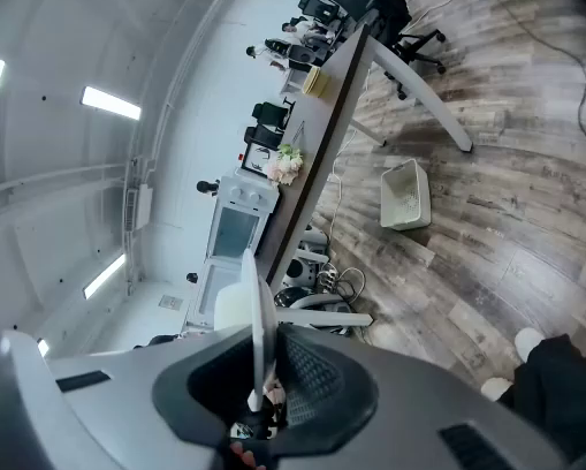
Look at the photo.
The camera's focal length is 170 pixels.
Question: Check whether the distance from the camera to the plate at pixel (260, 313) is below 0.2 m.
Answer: Yep

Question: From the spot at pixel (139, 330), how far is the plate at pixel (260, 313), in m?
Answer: Approximately 4.66 m

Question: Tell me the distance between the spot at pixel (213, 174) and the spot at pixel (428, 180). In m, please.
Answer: Approximately 3.68 m

